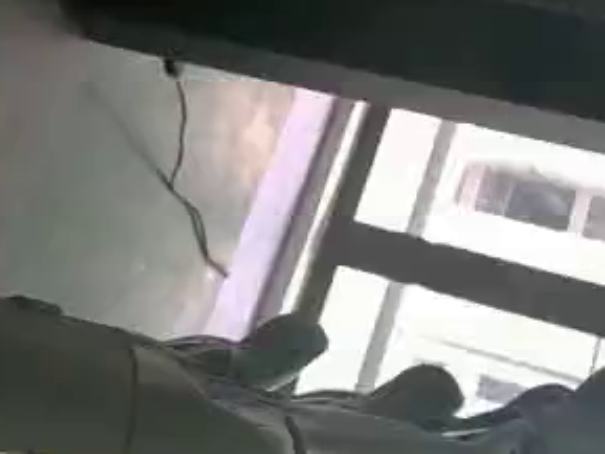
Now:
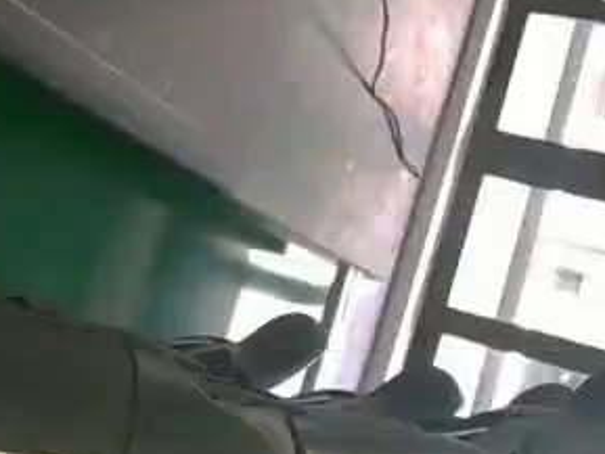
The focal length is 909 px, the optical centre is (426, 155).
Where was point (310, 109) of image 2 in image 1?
[91, 207]
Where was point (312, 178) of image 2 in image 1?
[98, 279]
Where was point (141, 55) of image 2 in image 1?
out of view
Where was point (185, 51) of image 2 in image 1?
out of view
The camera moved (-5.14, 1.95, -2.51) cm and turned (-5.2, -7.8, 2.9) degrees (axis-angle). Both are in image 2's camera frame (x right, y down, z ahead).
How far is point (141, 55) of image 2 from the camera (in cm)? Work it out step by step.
Same point in image 1: out of view, so can't triangulate
Depth by eye ≈ 40.3 cm
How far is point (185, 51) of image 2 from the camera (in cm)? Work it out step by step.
Same point in image 1: out of view, so can't triangulate
Depth by eye ≈ 43.7 cm
